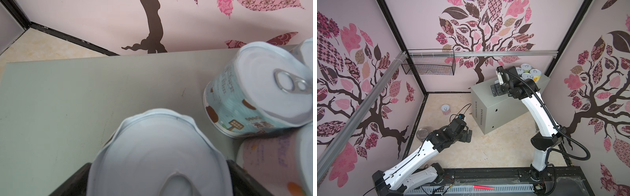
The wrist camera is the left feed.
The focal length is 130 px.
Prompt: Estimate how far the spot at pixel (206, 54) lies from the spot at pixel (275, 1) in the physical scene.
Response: Approximately 0.287 m.

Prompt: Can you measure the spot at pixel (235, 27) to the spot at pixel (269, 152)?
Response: Approximately 0.389 m.

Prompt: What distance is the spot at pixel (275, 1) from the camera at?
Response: Approximately 0.302 m.

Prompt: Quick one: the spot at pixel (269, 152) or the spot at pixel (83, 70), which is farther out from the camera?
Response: The spot at pixel (83, 70).

